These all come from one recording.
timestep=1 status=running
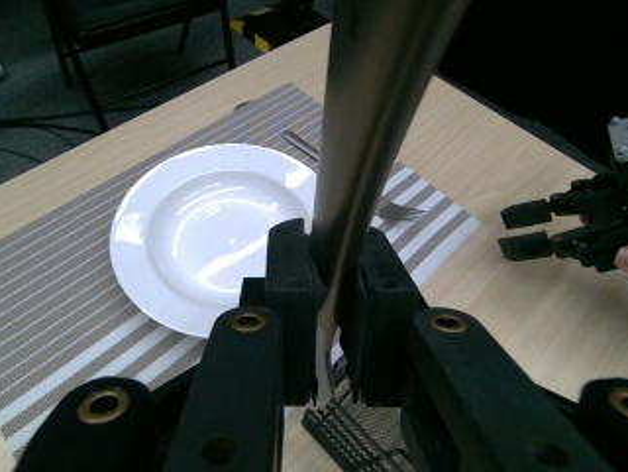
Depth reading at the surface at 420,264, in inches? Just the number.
16.8

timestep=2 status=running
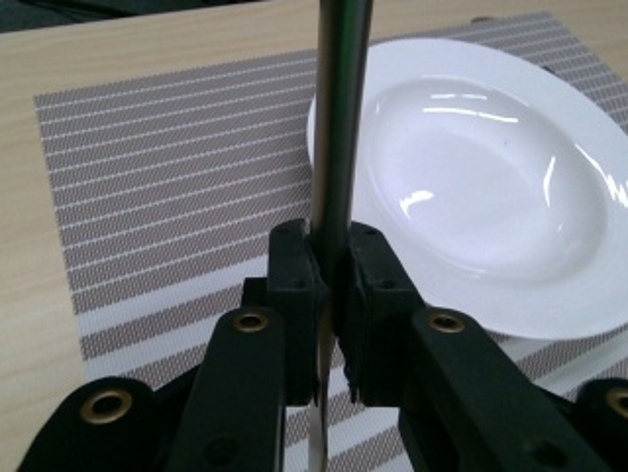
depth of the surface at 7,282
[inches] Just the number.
7.6

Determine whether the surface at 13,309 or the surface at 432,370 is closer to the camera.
surface at 432,370

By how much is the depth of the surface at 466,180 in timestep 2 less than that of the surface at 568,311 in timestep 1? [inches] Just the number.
5.6

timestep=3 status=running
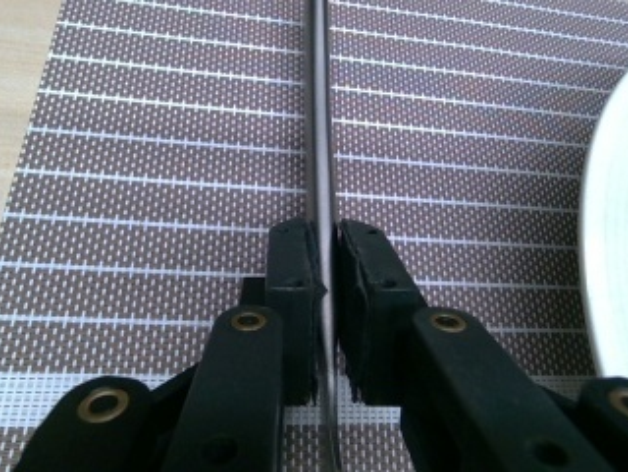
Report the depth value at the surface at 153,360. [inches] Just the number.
3.9

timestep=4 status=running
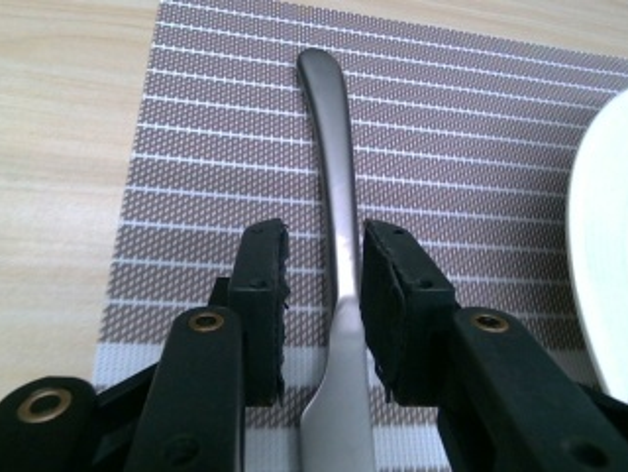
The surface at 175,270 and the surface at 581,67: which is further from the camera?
surface at 581,67

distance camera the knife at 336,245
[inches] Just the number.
5.4

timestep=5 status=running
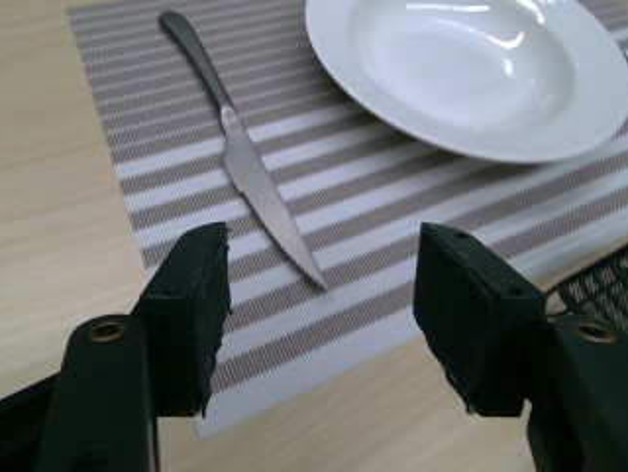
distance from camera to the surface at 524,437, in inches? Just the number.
7.6

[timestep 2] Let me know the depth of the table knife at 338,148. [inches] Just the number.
3.1

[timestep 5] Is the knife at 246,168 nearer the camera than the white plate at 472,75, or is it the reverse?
knife

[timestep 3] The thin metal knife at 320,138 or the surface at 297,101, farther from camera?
surface at 297,101

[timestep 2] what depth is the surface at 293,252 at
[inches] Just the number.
3.5

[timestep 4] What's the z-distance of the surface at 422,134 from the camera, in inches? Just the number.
7.0

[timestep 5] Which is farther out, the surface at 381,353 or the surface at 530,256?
surface at 530,256

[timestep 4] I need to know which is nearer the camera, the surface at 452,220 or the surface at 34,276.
surface at 34,276

